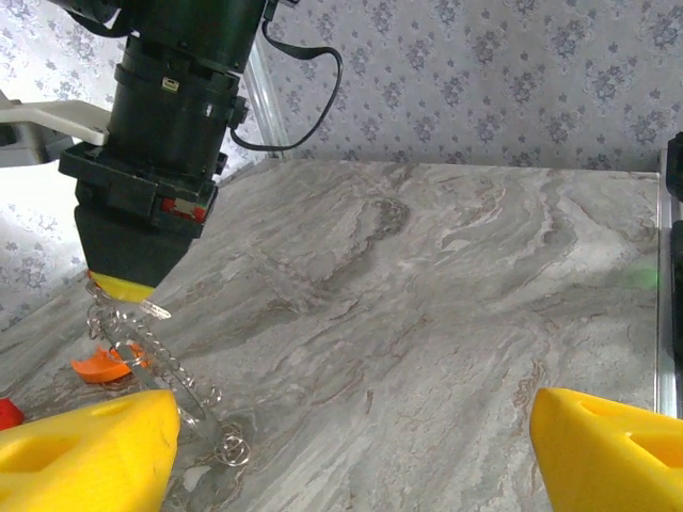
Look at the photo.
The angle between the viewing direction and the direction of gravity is 57 degrees.
